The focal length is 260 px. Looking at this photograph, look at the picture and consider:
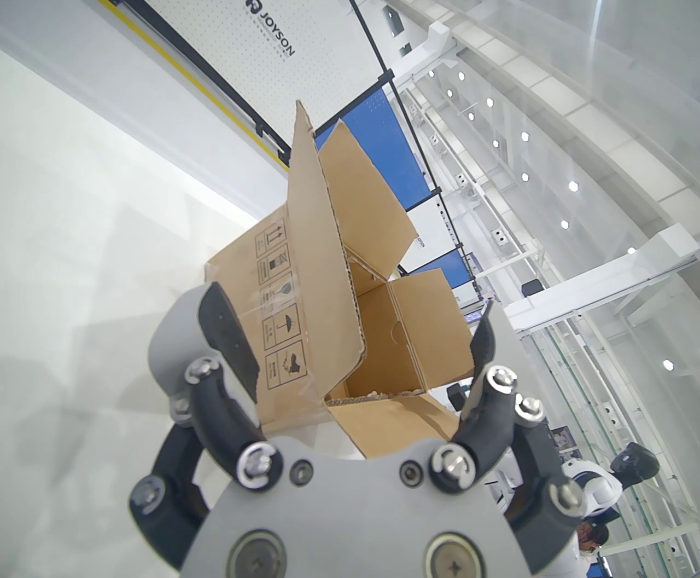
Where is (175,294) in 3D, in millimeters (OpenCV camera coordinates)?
(-225, 6, 315)

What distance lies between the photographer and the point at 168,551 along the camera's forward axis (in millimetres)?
52

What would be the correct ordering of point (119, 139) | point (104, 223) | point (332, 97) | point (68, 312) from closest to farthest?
1. point (68, 312)
2. point (104, 223)
3. point (119, 139)
4. point (332, 97)

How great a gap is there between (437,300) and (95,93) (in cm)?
162.4

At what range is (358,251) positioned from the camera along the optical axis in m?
0.460

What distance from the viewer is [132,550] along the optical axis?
18.5 centimetres

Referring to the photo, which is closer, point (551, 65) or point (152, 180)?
point (152, 180)

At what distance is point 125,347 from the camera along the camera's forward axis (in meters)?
0.245

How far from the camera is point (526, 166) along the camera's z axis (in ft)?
19.364

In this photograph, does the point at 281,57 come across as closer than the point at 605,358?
Yes

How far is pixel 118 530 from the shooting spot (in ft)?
0.603

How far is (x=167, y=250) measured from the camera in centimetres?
32.9

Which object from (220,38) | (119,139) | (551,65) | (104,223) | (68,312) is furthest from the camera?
(551,65)

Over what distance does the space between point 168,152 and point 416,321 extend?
4.891 ft

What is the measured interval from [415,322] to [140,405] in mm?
432

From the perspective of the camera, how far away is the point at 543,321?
5.301m

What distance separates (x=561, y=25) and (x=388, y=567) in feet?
22.226

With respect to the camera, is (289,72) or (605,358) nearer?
(289,72)

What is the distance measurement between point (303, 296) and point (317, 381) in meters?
0.079

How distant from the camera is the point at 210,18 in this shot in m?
1.514

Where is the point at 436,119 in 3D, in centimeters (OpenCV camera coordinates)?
(210.4, -452.4, 681.6)

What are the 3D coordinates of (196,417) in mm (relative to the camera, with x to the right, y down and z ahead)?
(-45, 36, 70)

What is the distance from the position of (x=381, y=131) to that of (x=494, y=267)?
4.997 metres
